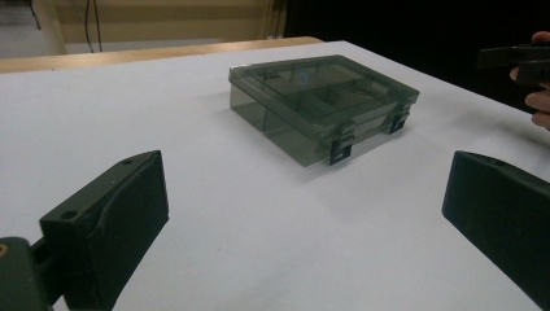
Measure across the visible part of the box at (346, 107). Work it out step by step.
Actual size ≈ 19.9 cm
Edge pixels: (247, 119), (415, 100)
Size in pixels = sqrt((415 - 247)^2 + (119 - 100)^2) = 169 px
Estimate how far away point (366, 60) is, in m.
0.571
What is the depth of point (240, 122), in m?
0.301
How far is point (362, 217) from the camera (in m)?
0.219
